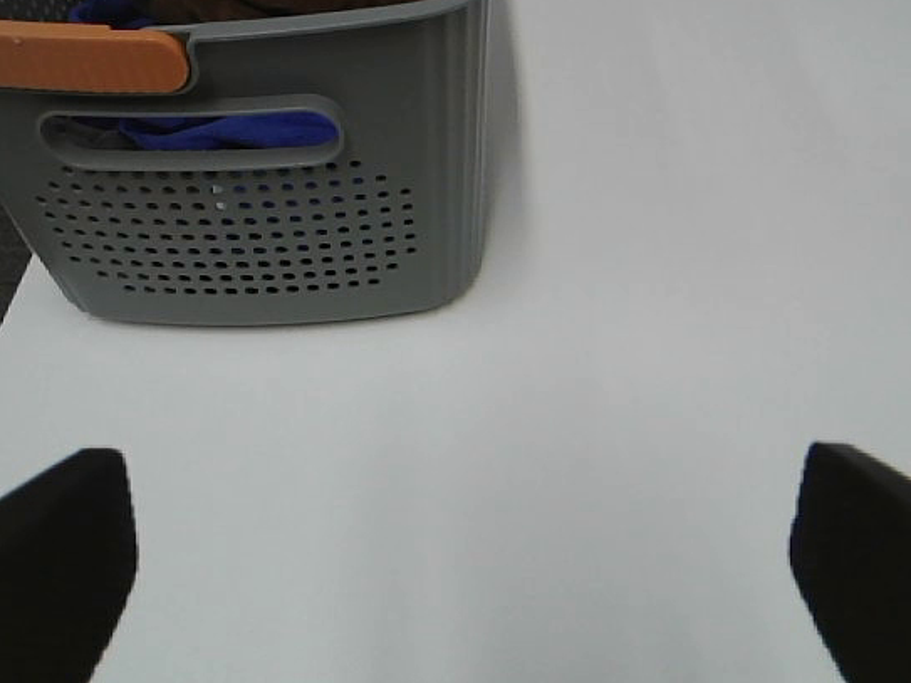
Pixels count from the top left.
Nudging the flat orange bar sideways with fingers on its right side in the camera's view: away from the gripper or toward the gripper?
away from the gripper

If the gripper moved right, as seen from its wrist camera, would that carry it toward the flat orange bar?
no

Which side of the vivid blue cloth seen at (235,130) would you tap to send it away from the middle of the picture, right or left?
right

